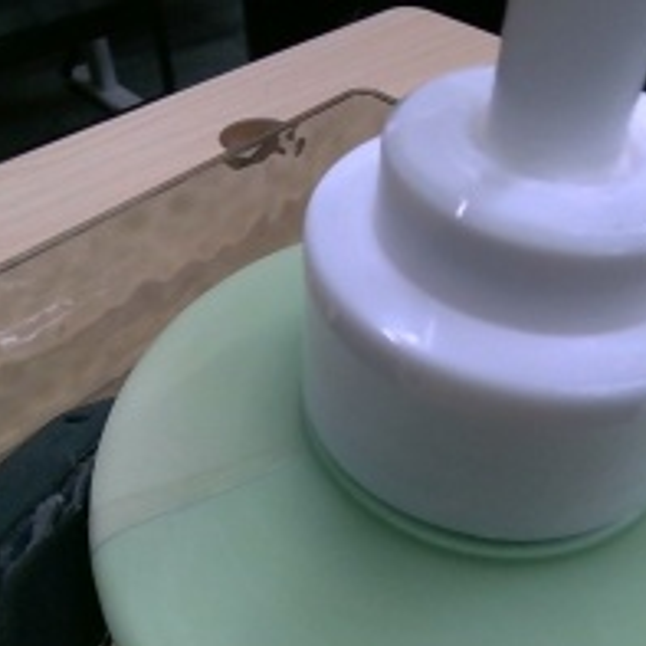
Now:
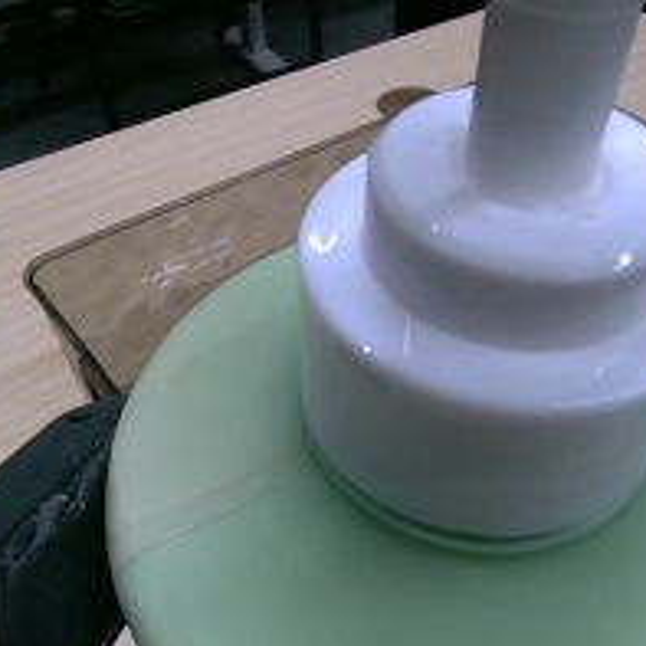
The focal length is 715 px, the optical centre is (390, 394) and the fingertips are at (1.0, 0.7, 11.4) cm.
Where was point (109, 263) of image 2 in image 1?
out of view
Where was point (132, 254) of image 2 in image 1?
out of view
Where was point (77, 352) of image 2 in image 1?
out of view
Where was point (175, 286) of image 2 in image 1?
[5, 363]
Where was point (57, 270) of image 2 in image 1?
out of view
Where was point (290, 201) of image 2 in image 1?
[125, 256]
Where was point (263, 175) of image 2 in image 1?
[94, 228]
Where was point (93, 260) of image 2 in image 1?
out of view
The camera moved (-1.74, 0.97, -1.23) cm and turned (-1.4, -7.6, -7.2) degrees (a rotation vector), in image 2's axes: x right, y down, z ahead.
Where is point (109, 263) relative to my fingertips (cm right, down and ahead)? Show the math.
Same point in image 1: out of view, so can't triangulate
Depth ≈ 27.0 cm
Right of the camera = (x − centre x) × depth / focal length = (109 − 390) × 27.0 / 715 = -10.6 cm
Down from the camera = (y − centre y) × depth / focal length = (263 − 394) × 27.0 / 715 = -4.9 cm
Offset = (right, down, depth) − fingertips = (-10.6, -4.9, 27.0) − (1.0, 0.7, 11.4) = (-11.6, -5.6, 15.6) cm
Would closing now pinch that exact spot? no
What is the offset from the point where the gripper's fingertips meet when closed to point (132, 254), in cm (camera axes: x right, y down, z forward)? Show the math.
Same point in image 1: out of view, so can't triangulate
Depth ≈ 27.4 cm
Right of the camera = (x − centre x) × depth / focal length = (132 − 390) × 27.4 / 715 = -9.9 cm
Down from the camera = (y − centre y) × depth / focal length = (254 − 394) × 27.4 / 715 = -5.4 cm
Offset = (right, down, depth) − fingertips = (-9.9, -5.4, 27.4) − (1.0, 0.7, 11.4) = (-10.9, -6.1, 16.0) cm
Would closing now pinch that exact spot? no
